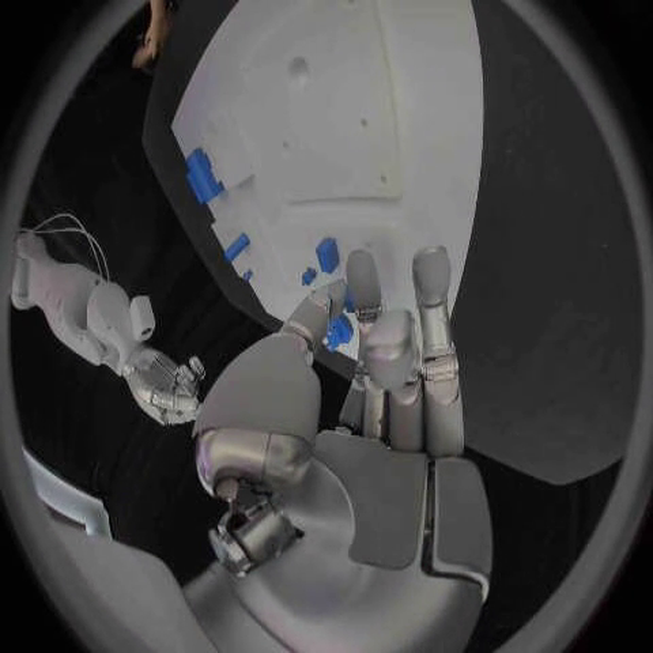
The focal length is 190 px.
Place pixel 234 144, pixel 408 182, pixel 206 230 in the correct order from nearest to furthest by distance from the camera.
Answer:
pixel 408 182, pixel 234 144, pixel 206 230

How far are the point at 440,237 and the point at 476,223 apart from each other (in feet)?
0.095

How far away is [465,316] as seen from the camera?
0.484 feet

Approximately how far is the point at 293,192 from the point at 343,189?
2.14 inches

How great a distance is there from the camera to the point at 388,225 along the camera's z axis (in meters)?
0.130

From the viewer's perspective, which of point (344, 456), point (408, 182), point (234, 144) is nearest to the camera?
point (344, 456)

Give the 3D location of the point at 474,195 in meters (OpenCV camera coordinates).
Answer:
(0.091, -0.066, 0.083)

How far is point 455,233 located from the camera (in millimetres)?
106

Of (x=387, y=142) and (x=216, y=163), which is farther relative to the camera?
(x=216, y=163)

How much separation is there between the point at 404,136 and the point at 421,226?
52 millimetres

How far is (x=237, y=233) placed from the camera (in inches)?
10.17

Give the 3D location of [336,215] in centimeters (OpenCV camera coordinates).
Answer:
(0.6, -7.7, 14.8)

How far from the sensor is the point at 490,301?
12.2 centimetres

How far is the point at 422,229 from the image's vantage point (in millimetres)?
118

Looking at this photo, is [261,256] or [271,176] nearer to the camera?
[271,176]

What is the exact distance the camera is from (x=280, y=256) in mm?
242

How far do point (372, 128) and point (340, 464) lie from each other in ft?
0.473

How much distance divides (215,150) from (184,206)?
1.090 ft

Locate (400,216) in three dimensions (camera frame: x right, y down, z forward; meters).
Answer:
(0.053, -0.065, 0.121)

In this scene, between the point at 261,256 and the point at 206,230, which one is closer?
the point at 261,256

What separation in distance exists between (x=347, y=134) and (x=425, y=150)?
5.0 cm

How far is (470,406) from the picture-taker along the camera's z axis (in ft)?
0.748

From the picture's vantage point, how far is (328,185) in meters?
0.128
